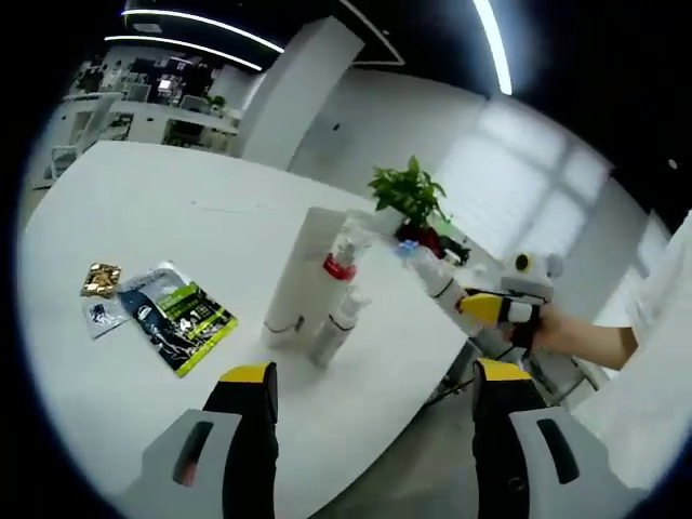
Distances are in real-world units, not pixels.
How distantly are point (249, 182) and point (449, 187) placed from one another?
2058mm

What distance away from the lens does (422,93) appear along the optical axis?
221.4 centimetres

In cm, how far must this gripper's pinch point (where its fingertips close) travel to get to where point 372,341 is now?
27.3

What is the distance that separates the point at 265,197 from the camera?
656 millimetres

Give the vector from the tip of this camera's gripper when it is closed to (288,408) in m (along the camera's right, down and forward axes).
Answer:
(-0.086, 0.105, 0.081)

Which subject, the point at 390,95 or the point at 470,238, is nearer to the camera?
the point at 470,238

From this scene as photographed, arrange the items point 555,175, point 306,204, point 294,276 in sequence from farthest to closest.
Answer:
point 555,175, point 306,204, point 294,276

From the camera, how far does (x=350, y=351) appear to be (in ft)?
1.103

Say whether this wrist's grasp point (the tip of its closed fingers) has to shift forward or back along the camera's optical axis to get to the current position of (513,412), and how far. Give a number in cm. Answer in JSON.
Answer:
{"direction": "back", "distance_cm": 6.7}

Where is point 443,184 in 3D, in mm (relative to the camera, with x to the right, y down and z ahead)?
(799, -872, 2242)

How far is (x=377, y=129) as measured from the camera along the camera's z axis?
2.544 metres

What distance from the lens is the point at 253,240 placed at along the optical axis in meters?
0.436

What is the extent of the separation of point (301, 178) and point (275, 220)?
2.214 feet

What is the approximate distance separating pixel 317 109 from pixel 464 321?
3.031m

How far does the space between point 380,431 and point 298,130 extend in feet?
10.030

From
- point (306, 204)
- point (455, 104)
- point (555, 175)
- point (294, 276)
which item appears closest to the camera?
point (294, 276)

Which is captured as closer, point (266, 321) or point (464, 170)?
point (266, 321)

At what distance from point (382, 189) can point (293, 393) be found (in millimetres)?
925

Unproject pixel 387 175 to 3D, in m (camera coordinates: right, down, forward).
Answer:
(0.090, -0.432, 1.033)

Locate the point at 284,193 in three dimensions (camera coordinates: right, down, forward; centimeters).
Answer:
(-31.6, -27.6, 79.3)

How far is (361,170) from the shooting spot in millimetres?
2711

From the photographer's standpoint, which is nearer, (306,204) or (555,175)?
(306,204)

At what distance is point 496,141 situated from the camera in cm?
189.3

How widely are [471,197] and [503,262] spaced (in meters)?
0.731

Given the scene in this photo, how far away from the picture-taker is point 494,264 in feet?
6.342

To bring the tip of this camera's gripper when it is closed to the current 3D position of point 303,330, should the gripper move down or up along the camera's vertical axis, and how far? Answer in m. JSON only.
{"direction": "down", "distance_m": 0.035}

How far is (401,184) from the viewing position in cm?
100.9
